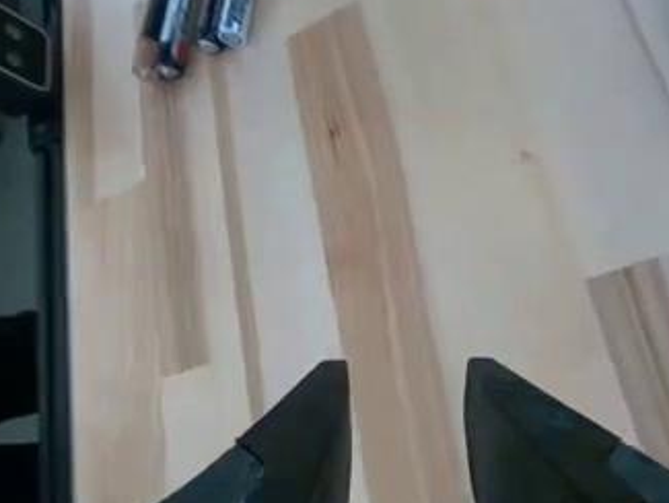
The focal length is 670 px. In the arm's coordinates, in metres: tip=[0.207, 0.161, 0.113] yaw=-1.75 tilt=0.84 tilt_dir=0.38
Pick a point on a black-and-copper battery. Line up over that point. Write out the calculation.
Black-and-copper battery: at (153, 15)
Going straight down, the gripper lands at: (565, 442)
Gap right in the picture ≈ -0.174 m
Gap up in the picture ≈ 0.216 m
Picture right, in the arm's axes = (cos(yaw), sin(yaw)) = (cos(-1.75), sin(-1.75)) = (-0.178, -0.984)
Picture up, in the arm's axes = (-sin(yaw), cos(yaw)) = (0.984, -0.178)
Move = gap right * picture right + gap up * picture up = -0.174 * (-0.178, -0.984) + 0.216 * (0.984, -0.178) = (0.244, 0.133) m
Target = tip + move = (0.207, 0.161) + (0.244, 0.133) = (0.451, 0.294) m
Length of the move = sqrt(0.244^2 + 0.133^2) = 0.278 m
Lined up to begin with (within 0.02 m)? 0.278 >= 0.02, so no
